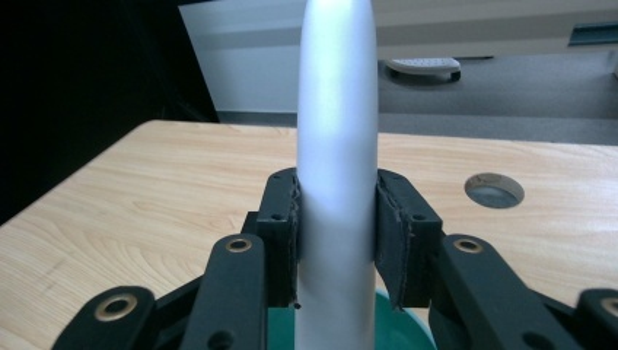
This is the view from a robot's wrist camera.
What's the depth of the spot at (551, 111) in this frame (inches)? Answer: 49.9
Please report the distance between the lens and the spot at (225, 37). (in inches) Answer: 50.7
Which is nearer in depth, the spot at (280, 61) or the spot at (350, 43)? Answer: spot at (350, 43)
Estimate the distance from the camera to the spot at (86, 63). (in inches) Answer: 41.9
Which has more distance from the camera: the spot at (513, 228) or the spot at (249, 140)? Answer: spot at (249, 140)
